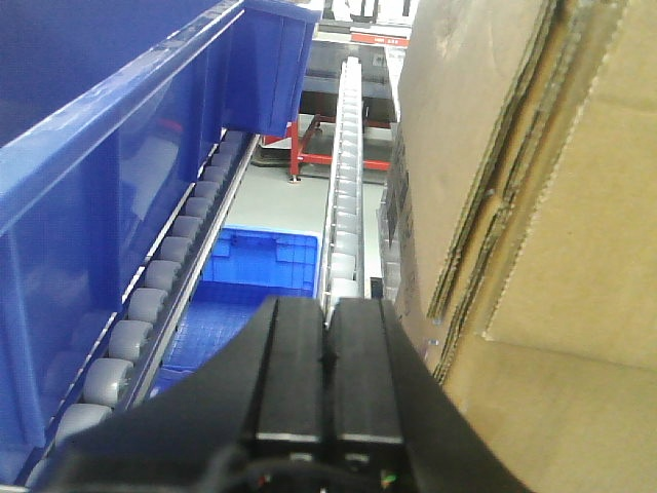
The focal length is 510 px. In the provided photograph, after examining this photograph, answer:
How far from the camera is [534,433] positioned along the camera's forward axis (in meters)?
0.22

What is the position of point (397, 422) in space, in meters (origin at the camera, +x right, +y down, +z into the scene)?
(0.011, 0.028, 0.072)

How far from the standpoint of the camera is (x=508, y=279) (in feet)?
0.58

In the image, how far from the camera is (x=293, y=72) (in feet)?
1.97

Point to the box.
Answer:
(554, 205)

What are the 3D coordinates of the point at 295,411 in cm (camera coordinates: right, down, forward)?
(-0.3, 2.8, 7.6)

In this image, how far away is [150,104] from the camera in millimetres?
325

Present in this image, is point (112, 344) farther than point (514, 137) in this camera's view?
Yes

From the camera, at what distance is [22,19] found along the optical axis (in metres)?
0.54

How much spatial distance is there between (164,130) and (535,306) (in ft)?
0.95

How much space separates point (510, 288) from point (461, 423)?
4.58 inches

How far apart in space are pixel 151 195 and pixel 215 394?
0.32m

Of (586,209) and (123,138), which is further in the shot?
(123,138)

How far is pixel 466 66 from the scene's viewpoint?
0.24 metres

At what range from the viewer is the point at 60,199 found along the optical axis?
0.24 meters

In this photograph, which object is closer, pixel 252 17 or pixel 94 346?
pixel 94 346

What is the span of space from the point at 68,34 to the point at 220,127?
183 millimetres

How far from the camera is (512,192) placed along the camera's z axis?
0.18 meters
